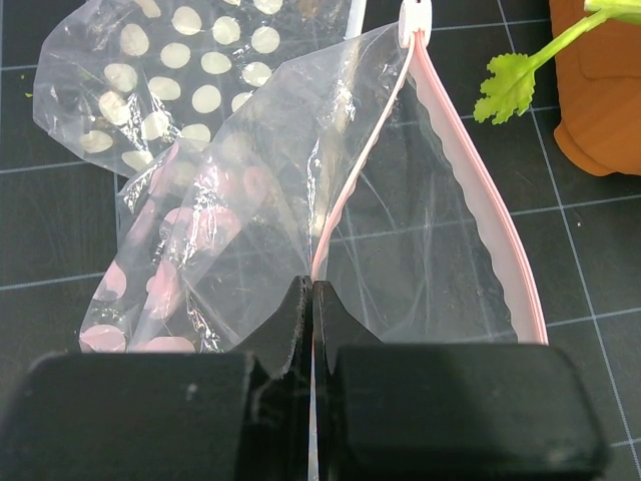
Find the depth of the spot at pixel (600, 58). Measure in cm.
~32.0cm.
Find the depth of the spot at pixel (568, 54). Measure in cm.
~36.8cm.
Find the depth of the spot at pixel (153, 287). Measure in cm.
~30.4cm.
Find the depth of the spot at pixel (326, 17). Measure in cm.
~38.3cm.
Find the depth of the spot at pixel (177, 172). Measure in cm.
~33.6cm.
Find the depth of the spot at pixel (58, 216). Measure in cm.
~35.0cm.
